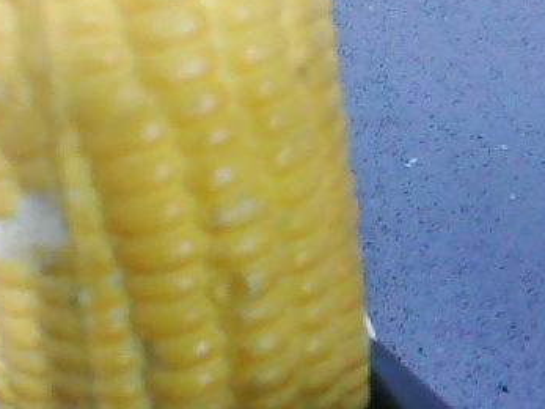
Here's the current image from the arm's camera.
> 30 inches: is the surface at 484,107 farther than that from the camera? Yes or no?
No
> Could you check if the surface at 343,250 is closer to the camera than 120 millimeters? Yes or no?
Yes
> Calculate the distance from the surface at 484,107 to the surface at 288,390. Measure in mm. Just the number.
425
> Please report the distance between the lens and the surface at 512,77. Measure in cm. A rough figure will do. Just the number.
50
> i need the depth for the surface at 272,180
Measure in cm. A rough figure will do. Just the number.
8
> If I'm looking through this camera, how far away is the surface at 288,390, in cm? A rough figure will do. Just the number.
9
